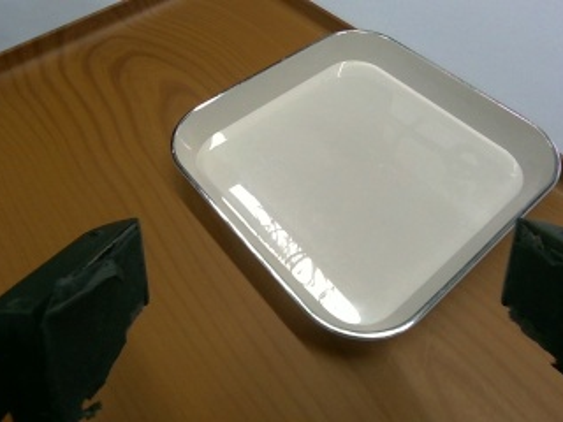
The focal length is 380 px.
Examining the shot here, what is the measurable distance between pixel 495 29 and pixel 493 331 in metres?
0.217

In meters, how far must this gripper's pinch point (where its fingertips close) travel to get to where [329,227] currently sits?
0.074

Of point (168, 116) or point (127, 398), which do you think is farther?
point (168, 116)

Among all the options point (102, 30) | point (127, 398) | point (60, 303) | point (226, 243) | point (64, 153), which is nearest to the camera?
point (60, 303)

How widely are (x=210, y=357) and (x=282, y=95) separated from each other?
0.152 m

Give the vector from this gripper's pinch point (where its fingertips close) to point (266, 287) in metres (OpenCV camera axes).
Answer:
(-0.018, 0.028, 0.059)

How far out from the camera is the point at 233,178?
0.666 feet

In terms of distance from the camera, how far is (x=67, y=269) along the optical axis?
0.222ft

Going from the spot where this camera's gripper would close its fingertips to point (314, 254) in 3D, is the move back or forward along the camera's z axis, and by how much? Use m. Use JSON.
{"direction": "forward", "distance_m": 0.066}

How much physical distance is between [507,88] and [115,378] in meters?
0.263

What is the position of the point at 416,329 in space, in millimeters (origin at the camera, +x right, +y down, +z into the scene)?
(56, 49, 157)

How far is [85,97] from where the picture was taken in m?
0.246

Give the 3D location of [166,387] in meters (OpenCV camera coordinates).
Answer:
(-0.046, 0.070, 0.153)

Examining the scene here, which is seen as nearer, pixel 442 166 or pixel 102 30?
pixel 442 166

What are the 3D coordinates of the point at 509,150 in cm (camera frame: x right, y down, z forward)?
(12.0, -3.2, 19.7)

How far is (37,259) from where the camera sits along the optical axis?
0.615ft

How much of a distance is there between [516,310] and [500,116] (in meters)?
0.146

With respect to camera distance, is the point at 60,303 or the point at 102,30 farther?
the point at 102,30

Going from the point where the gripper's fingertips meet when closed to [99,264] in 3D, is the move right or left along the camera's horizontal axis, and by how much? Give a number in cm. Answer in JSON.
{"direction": "left", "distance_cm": 4.6}

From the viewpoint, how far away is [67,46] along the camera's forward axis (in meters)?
0.274

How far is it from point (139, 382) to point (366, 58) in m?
0.218

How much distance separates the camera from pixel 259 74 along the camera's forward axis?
8.56 inches

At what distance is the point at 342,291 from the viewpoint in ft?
0.550

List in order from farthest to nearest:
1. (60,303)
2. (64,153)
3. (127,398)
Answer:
(64,153), (127,398), (60,303)

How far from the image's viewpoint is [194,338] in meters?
0.162

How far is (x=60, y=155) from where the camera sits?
222 mm

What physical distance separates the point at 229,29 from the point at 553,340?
27.2 cm
